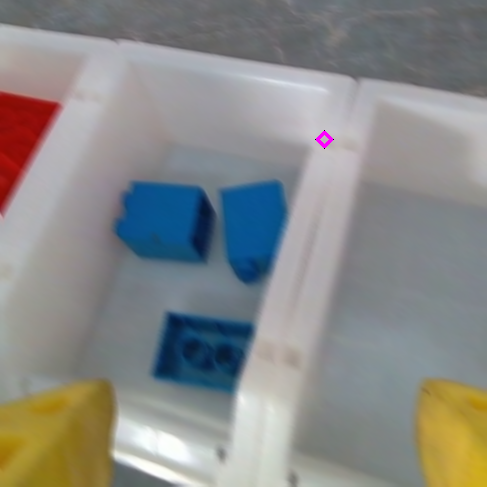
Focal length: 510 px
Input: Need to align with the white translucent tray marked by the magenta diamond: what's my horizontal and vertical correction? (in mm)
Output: Approximately 25 mm to the right and 7 mm up.
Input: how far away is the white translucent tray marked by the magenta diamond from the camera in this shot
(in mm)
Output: Somewhere near 214 mm.
